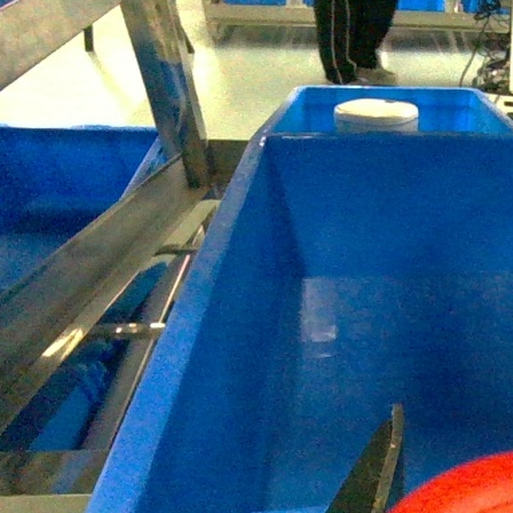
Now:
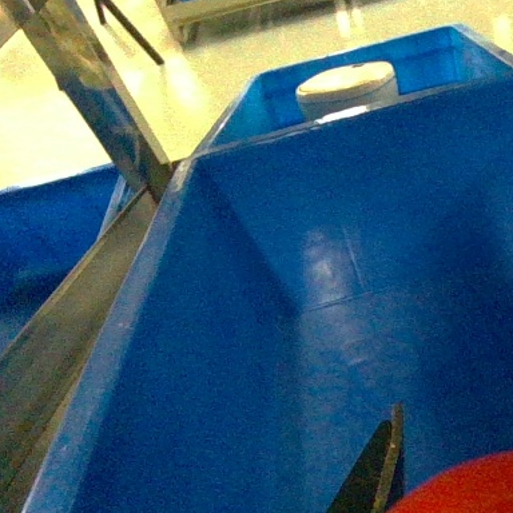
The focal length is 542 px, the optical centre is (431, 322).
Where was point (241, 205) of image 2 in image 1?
[286, 182]
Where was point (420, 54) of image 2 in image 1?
[441, 105]
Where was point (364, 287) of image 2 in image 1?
[363, 269]
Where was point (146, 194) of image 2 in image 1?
[180, 159]
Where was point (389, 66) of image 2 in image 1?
[415, 108]
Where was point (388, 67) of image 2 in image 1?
[414, 109]
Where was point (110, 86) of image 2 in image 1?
[179, 62]
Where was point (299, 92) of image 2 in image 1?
[337, 110]
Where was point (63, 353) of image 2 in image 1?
[94, 269]
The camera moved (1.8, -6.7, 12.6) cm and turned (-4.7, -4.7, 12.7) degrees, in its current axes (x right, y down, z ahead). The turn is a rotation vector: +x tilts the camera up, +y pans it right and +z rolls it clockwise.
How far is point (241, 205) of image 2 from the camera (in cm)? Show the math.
In image 1: (286, 182)
Lens distortion: small
Without the rotation = (286, 182) rotated by (4.7, 4.7, -12.7) degrees = (298, 168)
Shift in x = 298 - 241 = 57 px
Pixels from centre = 298 - 431 = -133 px
Depth = (focal length * move right - pixels from centre * move ahead) / shift = (542 * 1.8 - (-133) * 12.6) / 57 = (975.6 - (-1675.8)) / 57 = 2651.4 / 57 = 46.5 cm
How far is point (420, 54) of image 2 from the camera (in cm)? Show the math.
In image 1: (441, 105)
Lens distortion: small
Without the rotation = (441, 105) rotated by (4.7, 4.7, -12.7) degrees = (432, 50)
Shift in x = 432 - 420 = 12 px
Pixels from centre = 432 - 431 = 1 px
Depth = (focal length * move right - pixels from centre * move ahead) / shift = (542 * 1.8 - 1 * 12.6) / 12 = (975.6 - 12.6) / 12 = 963 / 12 = 80.2 cm
